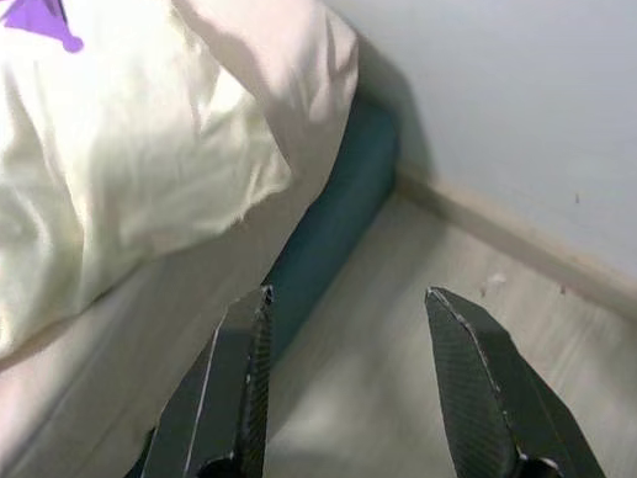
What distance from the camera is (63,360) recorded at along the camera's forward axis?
343mm

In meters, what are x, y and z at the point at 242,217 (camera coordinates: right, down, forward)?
(-0.055, -0.015, 0.358)

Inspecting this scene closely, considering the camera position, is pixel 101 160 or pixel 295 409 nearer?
pixel 101 160

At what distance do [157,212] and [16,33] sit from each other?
0.471 feet

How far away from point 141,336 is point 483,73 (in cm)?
37.6

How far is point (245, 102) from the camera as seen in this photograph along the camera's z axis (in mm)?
345

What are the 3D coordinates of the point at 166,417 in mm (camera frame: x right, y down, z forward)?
(-22, 26, 73)

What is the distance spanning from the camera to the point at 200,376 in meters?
0.079

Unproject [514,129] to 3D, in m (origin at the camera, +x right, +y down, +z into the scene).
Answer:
(0.197, -0.110, 0.505)

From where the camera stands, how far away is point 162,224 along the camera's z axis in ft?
1.097

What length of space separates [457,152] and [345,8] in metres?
0.216

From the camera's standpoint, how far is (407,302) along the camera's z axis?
2.388ft

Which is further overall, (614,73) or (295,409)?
(295,409)

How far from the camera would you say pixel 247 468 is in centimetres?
7.0

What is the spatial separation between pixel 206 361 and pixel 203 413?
0.035 feet

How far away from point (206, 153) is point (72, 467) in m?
0.268

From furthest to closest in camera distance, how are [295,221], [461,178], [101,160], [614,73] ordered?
[461,178] → [295,221] → [614,73] → [101,160]

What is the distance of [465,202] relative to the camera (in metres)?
0.691

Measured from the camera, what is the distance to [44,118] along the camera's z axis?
31.2 centimetres

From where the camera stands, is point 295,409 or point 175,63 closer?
point 175,63

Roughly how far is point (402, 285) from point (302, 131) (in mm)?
381

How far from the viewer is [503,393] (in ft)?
0.249

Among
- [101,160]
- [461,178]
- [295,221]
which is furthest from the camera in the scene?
[461,178]
